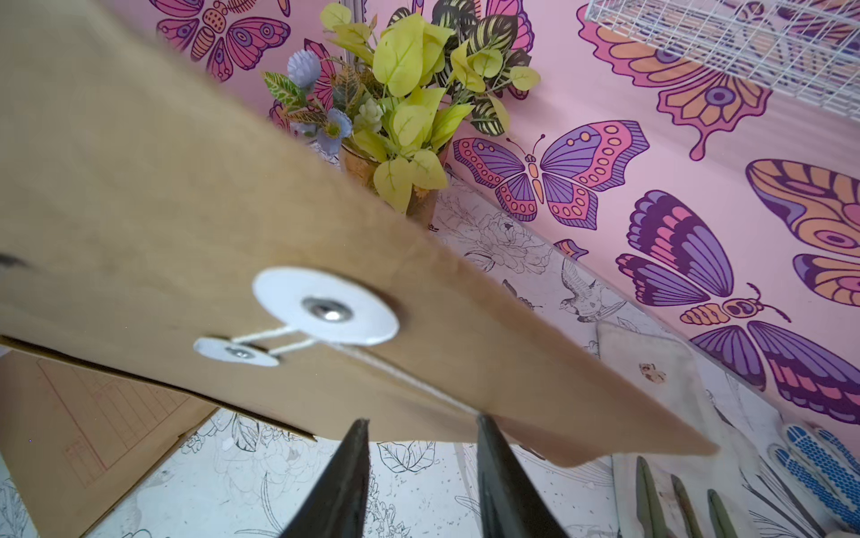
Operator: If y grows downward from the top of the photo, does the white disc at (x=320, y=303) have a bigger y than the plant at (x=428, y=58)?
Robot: Yes.
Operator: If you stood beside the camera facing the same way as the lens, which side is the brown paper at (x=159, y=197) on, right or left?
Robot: Left.
